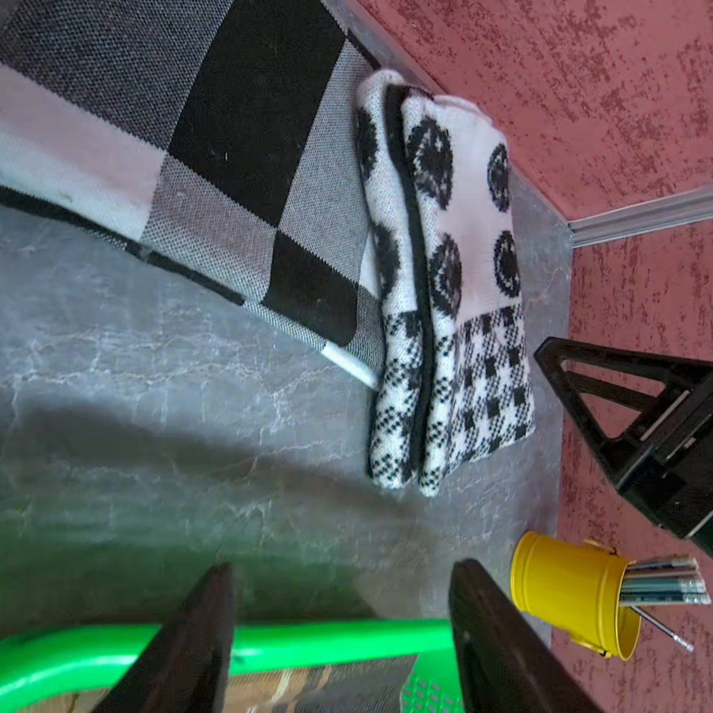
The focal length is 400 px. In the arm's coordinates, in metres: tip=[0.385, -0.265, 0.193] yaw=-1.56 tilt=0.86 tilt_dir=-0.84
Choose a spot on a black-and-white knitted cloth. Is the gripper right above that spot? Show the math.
Black-and-white knitted cloth: at (159, 122)
Where the gripper would land: (137, 461)
Gap right in the picture ≈ 0.001 m
Gap up in the picture ≈ 0.180 m
Picture right, in the arm's axes = (cos(yaw), sin(yaw)) = (cos(-1.56), sin(-1.56)) = (0.011, -1.000)
Picture up, in the arm's axes = (-sin(yaw), cos(yaw)) = (1.000, 0.011)
Move = gap right × picture right + gap up × picture up = 0.001 × (0.011, -1.000) + 0.180 × (1.000, 0.011) = (0.180, 0.001) m
New position = tip + move = (0.385, -0.265) + (0.180, 0.001) = (0.565, -0.264) m
Length of the move = √(0.180² + 0.001²) = 0.180 m
Lined up (within 0.02 m)? 0.180 ≥ 0.02, so no
